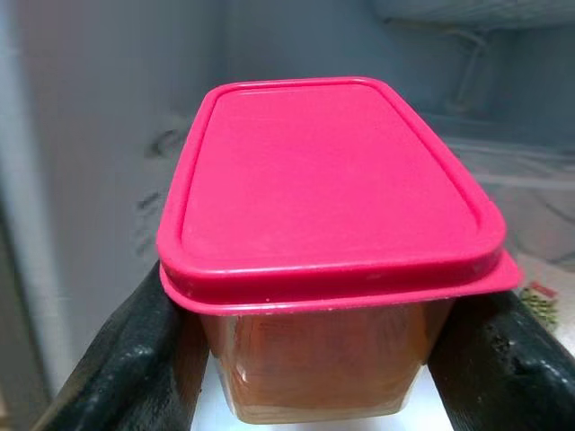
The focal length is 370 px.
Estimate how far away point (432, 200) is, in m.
0.068
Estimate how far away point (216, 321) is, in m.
0.064
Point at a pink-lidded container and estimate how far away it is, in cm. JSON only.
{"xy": [324, 231], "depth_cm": 6.3}
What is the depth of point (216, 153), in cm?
8.3
